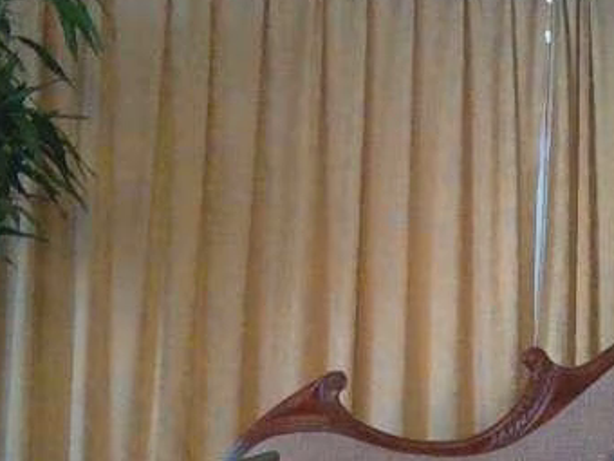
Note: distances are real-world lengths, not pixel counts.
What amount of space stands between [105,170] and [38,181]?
0.397 meters

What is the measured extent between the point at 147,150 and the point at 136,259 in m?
0.367

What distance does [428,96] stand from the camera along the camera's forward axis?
252.1 cm

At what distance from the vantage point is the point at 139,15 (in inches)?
101.72

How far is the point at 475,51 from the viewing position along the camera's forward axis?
254.1 cm

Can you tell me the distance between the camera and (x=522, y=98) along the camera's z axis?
8.191 ft

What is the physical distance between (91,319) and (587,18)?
2039 millimetres

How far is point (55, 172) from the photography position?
223.5 centimetres

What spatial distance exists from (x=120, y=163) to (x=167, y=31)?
18.78 inches

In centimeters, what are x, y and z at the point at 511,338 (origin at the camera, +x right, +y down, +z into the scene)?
(70.7, 37.3, 236.9)

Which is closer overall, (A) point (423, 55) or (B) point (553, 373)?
(B) point (553, 373)

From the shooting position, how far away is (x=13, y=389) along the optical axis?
2.420 m

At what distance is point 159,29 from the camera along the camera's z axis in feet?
8.452

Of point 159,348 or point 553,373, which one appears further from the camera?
point 159,348

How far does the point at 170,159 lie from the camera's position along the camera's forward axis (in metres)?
2.524

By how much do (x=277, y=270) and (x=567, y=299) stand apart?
3.361 feet

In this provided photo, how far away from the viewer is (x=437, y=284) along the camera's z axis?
244.7cm

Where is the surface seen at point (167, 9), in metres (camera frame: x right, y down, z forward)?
(-0.461, -0.740, 2.583)

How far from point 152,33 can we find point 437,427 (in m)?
1.667

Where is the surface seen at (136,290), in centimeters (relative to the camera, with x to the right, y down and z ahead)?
(-56.2, 20.5, 248.1)

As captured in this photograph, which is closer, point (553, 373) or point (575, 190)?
point (553, 373)
